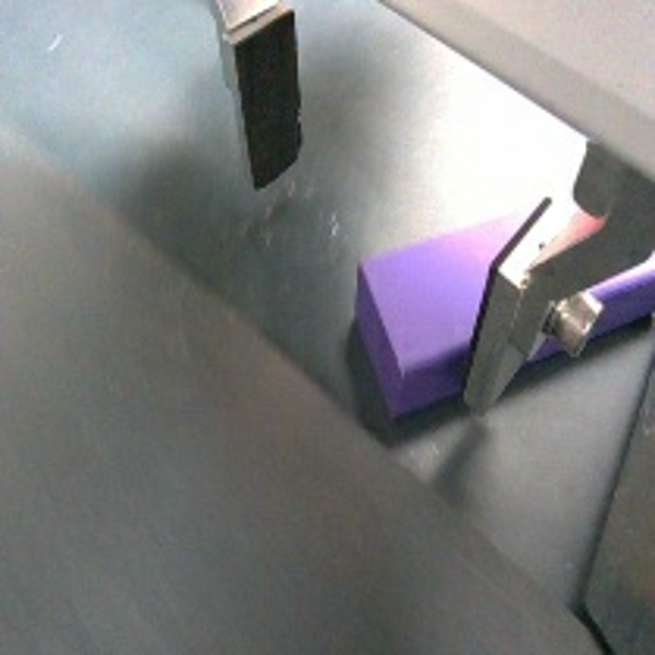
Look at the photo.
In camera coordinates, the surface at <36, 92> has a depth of 22 centimetres.
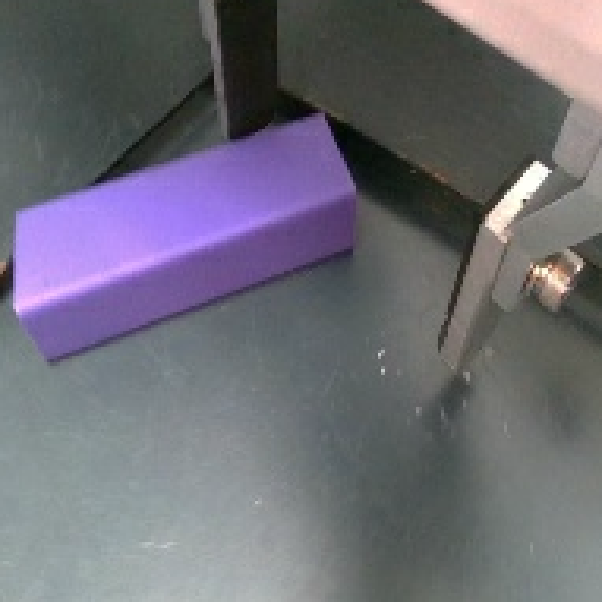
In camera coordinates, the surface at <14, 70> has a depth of 16 centimetres.
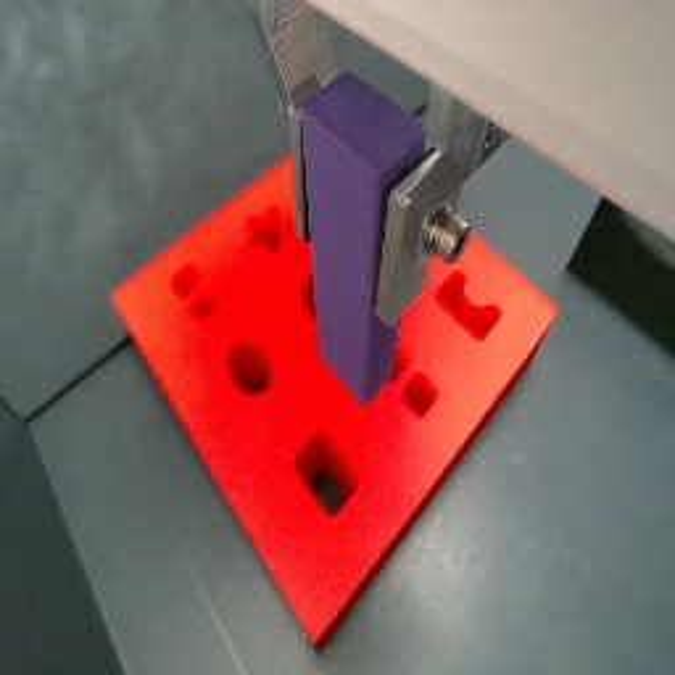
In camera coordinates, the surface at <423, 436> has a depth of 25 centimetres.
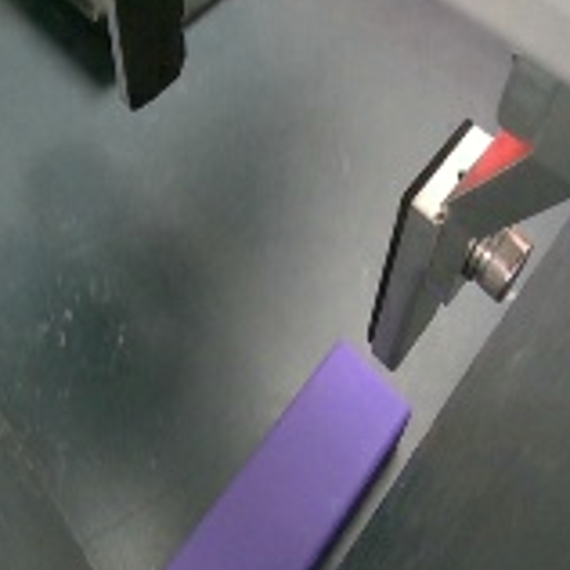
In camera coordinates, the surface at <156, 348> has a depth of 22 centimetres.
